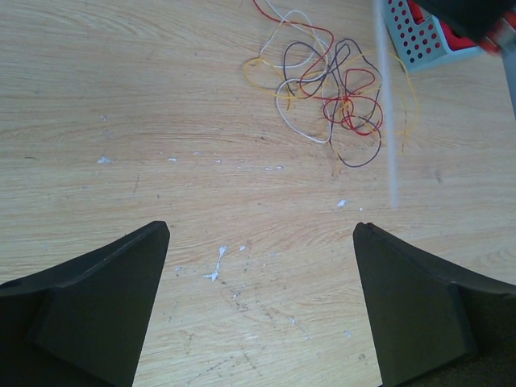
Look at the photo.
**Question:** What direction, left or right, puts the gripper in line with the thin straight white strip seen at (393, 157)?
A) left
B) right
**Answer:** B) right

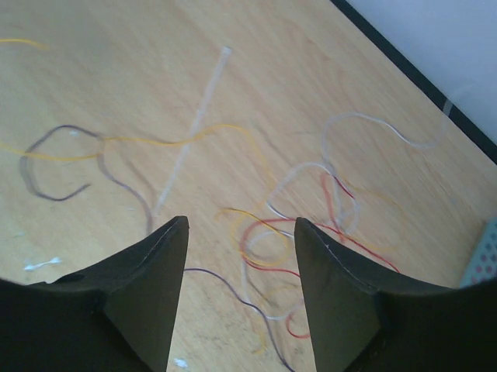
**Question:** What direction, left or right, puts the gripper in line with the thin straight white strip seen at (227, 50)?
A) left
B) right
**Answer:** A) left

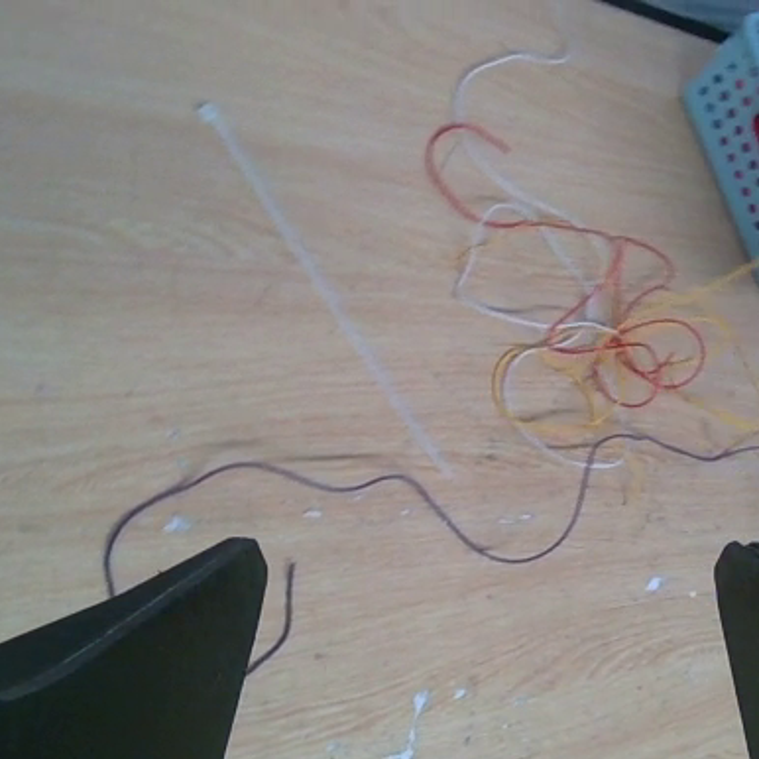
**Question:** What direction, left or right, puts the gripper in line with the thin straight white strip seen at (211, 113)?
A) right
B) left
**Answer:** B) left

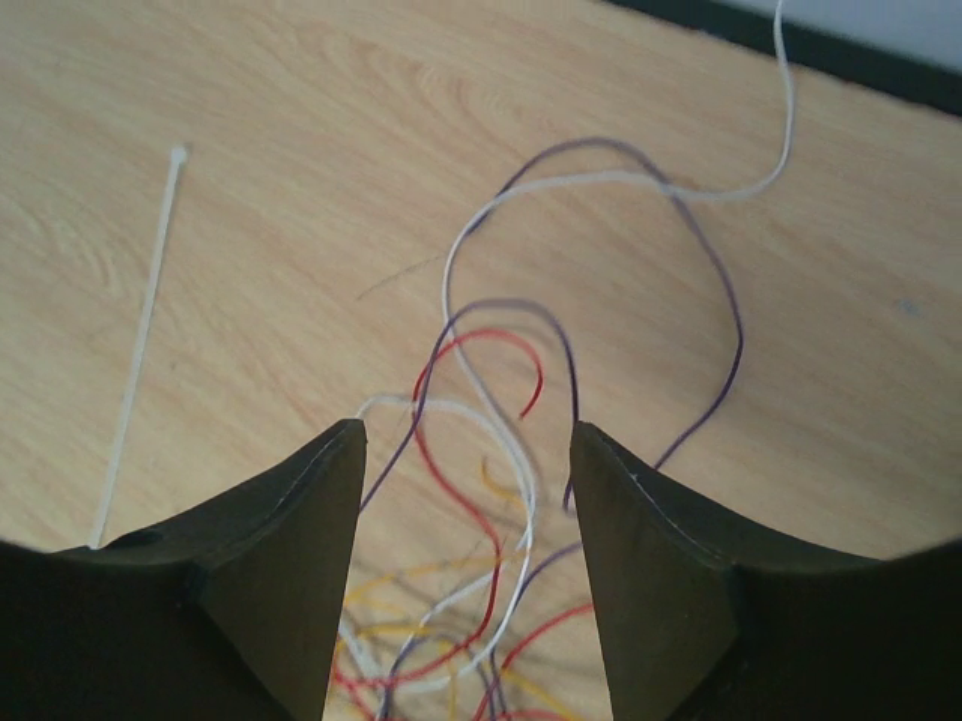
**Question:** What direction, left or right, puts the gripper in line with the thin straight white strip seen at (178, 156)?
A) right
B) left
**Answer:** B) left

